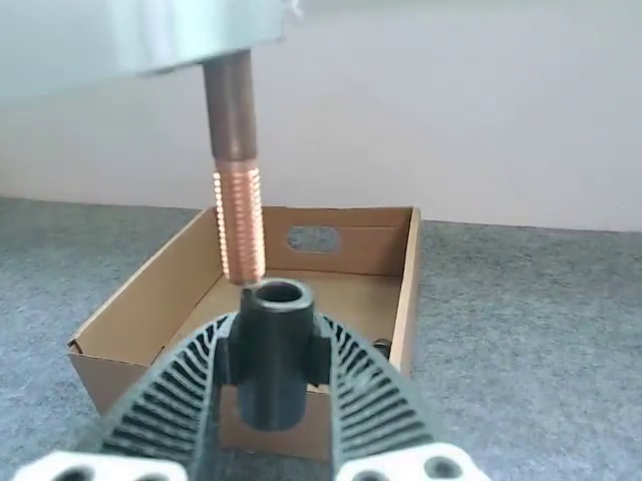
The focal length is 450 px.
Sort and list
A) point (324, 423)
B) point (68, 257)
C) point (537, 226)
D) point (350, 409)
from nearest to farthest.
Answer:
point (350, 409) → point (324, 423) → point (537, 226) → point (68, 257)

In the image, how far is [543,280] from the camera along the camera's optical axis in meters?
0.37

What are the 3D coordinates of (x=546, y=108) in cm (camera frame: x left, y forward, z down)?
(-18.5, 38.5, -11.1)

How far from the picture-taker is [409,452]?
77 millimetres

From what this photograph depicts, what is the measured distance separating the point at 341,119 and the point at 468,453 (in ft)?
1.03

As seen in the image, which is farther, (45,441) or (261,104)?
(261,104)

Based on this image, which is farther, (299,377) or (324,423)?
(324,423)

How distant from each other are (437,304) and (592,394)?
0.390 ft

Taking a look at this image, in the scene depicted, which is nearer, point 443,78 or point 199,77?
point 443,78

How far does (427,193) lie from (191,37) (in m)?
0.41

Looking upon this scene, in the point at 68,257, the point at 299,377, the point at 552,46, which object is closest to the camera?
the point at 299,377

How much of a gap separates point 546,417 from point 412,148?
26.5 centimetres

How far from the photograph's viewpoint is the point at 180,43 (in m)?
0.06

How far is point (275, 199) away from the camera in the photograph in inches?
20.53

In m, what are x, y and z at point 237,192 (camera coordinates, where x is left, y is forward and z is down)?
(0.019, 0.094, -0.010)

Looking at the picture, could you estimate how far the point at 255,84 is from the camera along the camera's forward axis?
17.91 inches

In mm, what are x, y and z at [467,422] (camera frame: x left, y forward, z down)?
(-81, 262, 105)

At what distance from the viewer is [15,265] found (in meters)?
0.52

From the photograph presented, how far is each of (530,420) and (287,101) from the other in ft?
1.14

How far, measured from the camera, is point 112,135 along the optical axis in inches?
21.59

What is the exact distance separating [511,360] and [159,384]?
26.2cm

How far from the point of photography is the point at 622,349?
0.973 ft

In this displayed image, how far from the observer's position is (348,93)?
0.43 metres
